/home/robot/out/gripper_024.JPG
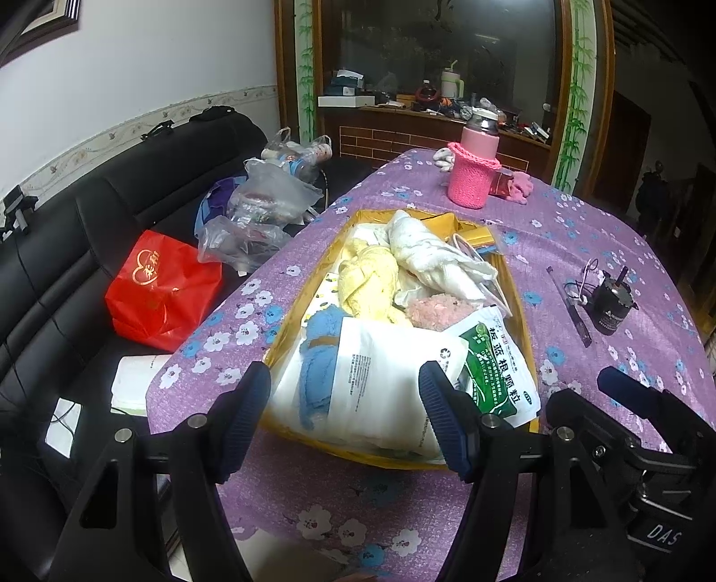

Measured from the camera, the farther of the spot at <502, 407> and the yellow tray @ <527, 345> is the yellow tray @ <527, 345>.
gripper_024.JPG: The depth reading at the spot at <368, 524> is 0.13 m.
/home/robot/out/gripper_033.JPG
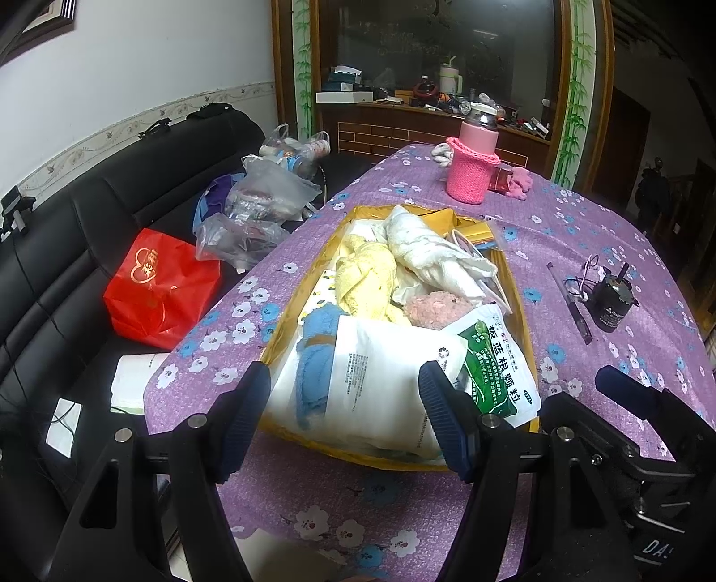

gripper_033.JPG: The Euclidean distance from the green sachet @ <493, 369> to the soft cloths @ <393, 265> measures 0.11 m.
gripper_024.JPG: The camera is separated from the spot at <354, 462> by 0.16 m.
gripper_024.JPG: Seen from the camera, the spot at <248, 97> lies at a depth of 1.25 m.
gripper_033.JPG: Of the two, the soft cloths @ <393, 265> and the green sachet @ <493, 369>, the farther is the soft cloths.
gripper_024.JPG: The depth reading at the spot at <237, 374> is 0.21 m.
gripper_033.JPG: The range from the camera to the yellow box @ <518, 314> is 0.20 m.
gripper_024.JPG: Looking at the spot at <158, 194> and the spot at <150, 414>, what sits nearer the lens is the spot at <150, 414>.
